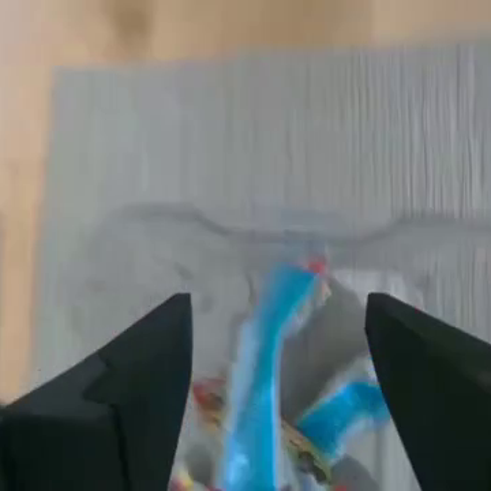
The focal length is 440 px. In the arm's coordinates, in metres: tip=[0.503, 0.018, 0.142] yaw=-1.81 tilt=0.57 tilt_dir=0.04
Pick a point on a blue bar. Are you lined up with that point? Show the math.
Blue bar: at (270, 358)
Going straight down, the gripper lands at: (295, 323)
Gap right in the image ≈ -0.011 m
Gap up in the image ≈ -0.017 m
Image right, in the arm's axes = (cos(yaw), sin(yaw)) = (cos(-1.81), sin(-1.81)) = (-0.237, -0.972)
Image up, in the arm's axes = (-sin(yaw), cos(yaw)) = (0.972, -0.237)
Move = gap right * image right + gap up * image up = -0.011 * (-0.237, -0.972) + (-0.017) * (0.972, -0.237) = (-0.014, 0.015) m
New position = tip + move = (0.503, 0.018) + (-0.014, 0.015) = (0.489, 0.033) m
Distance to move = sqrt((-0.014)^2 + 0.015^2) = 0.021 m
Lined up (within 0.02 m)? 0.021 >= 0.02, so no
